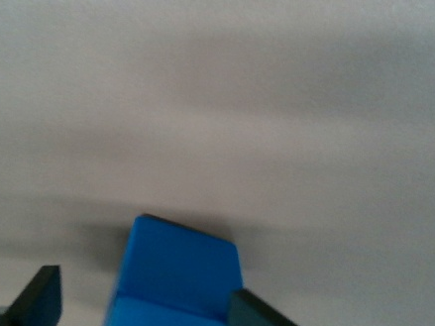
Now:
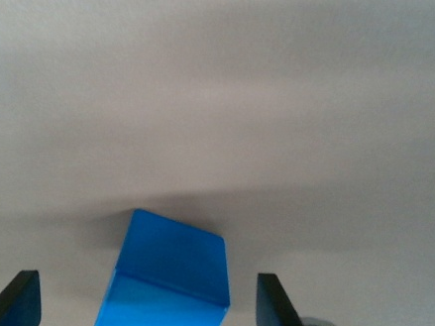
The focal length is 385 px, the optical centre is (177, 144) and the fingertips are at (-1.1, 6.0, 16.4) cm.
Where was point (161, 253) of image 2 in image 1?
[165, 267]
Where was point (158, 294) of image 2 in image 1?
[166, 316]
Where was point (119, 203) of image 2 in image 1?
[122, 210]
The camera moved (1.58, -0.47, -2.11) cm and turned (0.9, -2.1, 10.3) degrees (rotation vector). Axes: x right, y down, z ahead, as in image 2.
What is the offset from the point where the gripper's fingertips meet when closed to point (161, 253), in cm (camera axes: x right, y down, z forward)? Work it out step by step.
Same point in image 1: (165, 267)
Lens distortion: small
Corrected for the turn = (165, 267) rotated by (-0.9, 2.1, -10.3) degrees = (202, 273)
Shift in x = 202 - 161 = 41 px
Pixels from centre = 202 - 177 = 25 px
Depth = (focal length * move right - pixels from centre * move ahead) / shift = (385 * 1.58 - 25 * (-2.11)) / 41 = (608.3 - (-52.75)) / 41 = 661.05 / 41 = 16.1 cm
Right of the camera = (x - centre x) * depth / focal length = (161 - 177) * 16.1 / 385 = -0.7 cm
Down from the camera = (y - centre y) * depth / focal length = (253 - 144) * 16.1 / 385 = 4.6 cm
From the fingertips = (right, down, depth) - fingertips = (-0.7, 4.6, 16.1) - (-1.1, 6.0, 16.4) = (0.4, -1.4, -0.3) cm
Between the fingers? maybe
